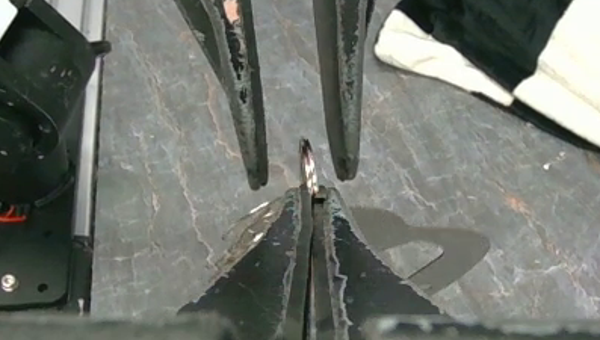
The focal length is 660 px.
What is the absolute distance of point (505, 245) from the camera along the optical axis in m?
0.513

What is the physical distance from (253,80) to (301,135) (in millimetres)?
399

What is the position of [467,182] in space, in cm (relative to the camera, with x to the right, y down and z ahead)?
(14.1, 1.0, 54.4)

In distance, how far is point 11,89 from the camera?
0.354 meters

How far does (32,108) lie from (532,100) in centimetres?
41.7

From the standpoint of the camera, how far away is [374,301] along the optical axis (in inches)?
3.29

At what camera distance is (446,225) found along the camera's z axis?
51.6 cm

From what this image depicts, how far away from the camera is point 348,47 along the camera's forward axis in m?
0.147

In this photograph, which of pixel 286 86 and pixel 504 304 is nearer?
pixel 504 304

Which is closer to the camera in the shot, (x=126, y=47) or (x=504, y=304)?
(x=504, y=304)

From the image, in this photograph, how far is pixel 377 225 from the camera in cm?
50.7

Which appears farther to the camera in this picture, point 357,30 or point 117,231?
point 117,231

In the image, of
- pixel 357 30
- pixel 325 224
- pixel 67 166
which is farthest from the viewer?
pixel 67 166

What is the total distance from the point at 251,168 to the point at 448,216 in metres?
0.389

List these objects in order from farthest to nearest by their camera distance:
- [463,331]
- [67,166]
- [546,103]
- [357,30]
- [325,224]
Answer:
1. [546,103]
2. [67,166]
3. [357,30]
4. [325,224]
5. [463,331]

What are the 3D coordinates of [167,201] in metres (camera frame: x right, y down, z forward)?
(-0.099, 0.023, 0.493)

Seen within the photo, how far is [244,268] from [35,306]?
37.4cm

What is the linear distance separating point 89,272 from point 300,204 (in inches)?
14.23

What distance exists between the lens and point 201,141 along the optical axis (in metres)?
0.531

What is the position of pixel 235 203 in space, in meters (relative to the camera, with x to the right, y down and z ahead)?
(-0.049, 0.025, 0.501)

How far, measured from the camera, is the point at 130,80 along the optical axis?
0.558 meters

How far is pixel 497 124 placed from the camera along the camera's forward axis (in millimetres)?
587

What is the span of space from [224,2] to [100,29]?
48.1cm
